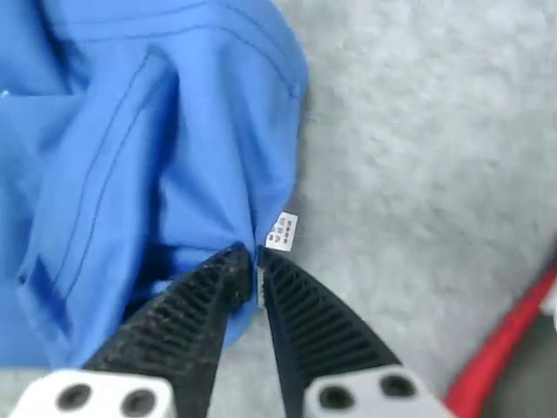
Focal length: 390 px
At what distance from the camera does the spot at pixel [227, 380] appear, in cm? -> Somewhere near 19.2 cm.
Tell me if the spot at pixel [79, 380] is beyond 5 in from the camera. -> No.
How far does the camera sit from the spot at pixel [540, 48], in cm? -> I'd say 15.8 cm.
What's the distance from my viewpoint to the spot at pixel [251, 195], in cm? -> The camera is 14.7 cm from the spot at pixel [251, 195].
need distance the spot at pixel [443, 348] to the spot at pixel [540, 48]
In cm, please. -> I'd say 13.6 cm.
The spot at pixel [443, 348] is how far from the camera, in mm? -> That's 186 mm.
